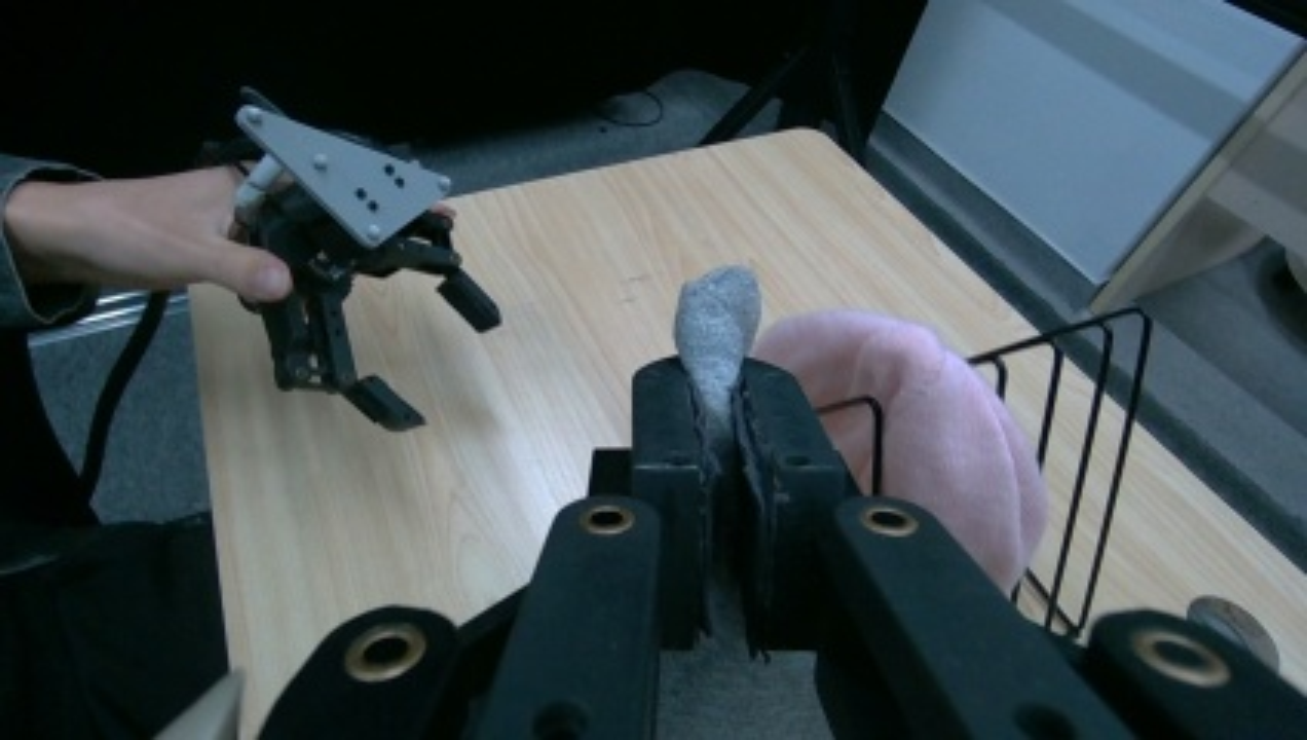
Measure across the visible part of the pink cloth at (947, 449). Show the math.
True size ≈ 11.8 cm
Endpoints: (812, 315), (1037, 539)
Apparent size = √((1037 − 812)² + (539 − 315)²) = 317 px
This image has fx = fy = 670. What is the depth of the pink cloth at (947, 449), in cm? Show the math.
Depth = focal length × true size ÷ apparent size = 670 × 11.8 ÷ 317 = 24.9 cm
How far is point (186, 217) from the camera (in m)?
0.319
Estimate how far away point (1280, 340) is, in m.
1.447
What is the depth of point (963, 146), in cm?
159.6
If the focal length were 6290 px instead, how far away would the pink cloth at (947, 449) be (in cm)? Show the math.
Depth = focal length × true size ÷ apparent size = 6290 × 11.8 ÷ 317 = 234.1 cm
